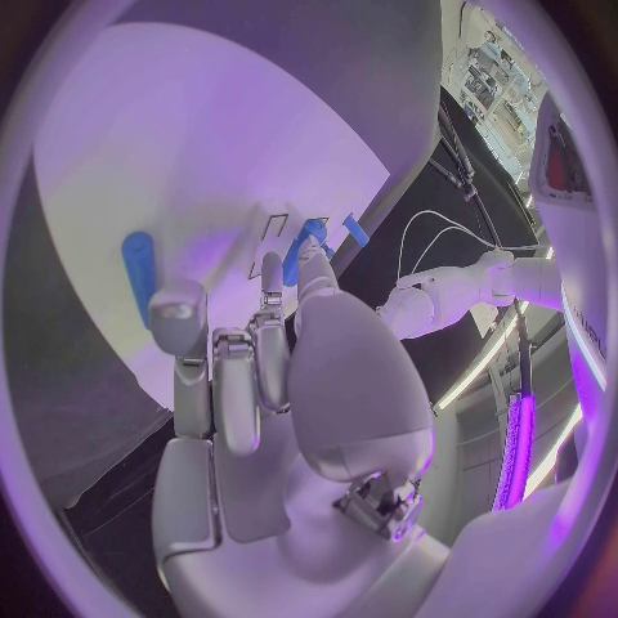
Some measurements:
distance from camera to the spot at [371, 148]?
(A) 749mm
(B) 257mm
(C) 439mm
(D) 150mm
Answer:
(D)
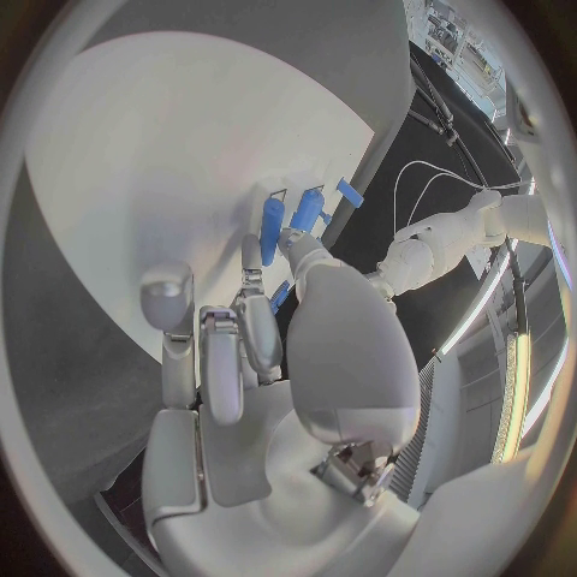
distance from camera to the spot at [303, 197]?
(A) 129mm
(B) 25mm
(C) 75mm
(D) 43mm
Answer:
(A)
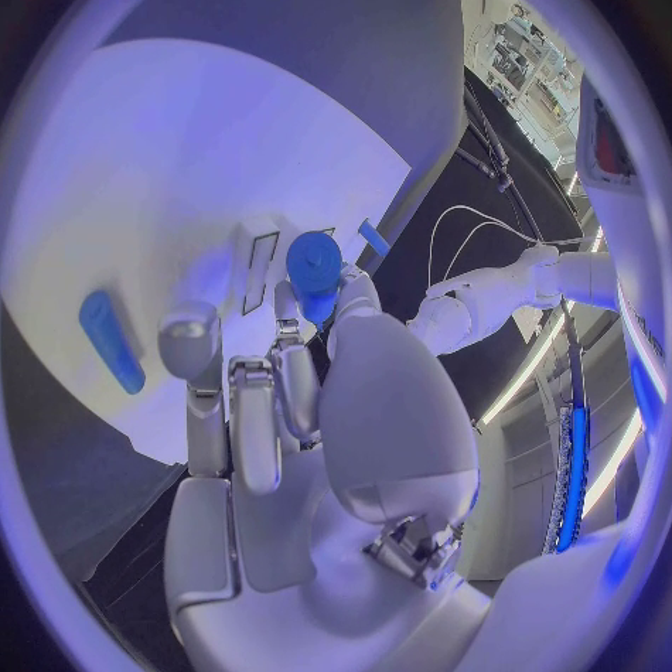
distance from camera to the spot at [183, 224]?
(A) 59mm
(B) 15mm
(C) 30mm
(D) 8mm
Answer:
(A)
